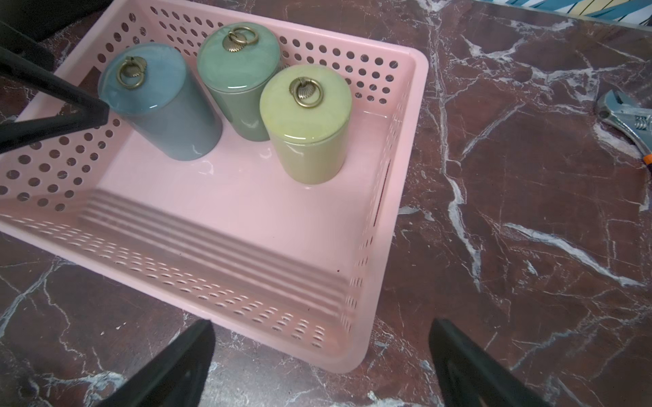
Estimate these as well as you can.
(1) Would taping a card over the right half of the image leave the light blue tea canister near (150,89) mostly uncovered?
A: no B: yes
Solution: B
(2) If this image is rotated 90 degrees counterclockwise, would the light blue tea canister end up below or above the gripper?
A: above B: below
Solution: B
